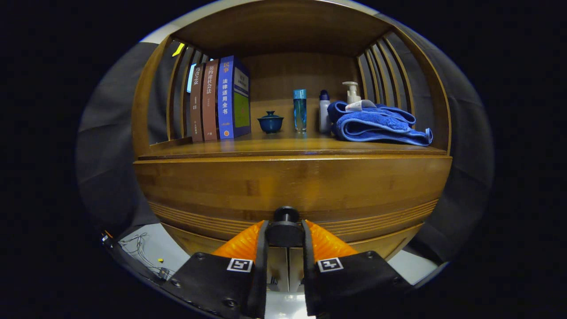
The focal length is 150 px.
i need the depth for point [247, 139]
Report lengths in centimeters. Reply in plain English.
The picture puts point [247, 139] at a depth of 26.9 cm.
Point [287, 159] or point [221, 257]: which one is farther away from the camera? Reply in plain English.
Looking at point [287, 159] and point [221, 257], the one further back is point [287, 159].
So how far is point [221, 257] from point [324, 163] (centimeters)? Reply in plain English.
The estimated distance from point [324, 163] to point [221, 257] is 12.4 cm.
